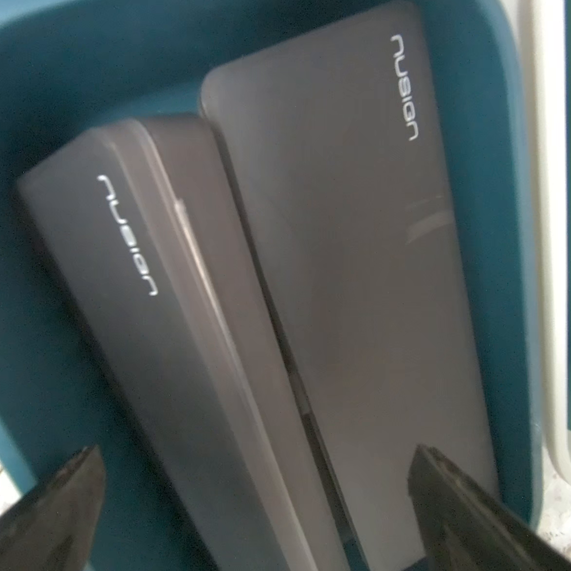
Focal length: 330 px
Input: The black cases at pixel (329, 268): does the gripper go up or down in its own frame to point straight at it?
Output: Up.
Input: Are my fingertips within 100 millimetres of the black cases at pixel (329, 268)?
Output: Yes.
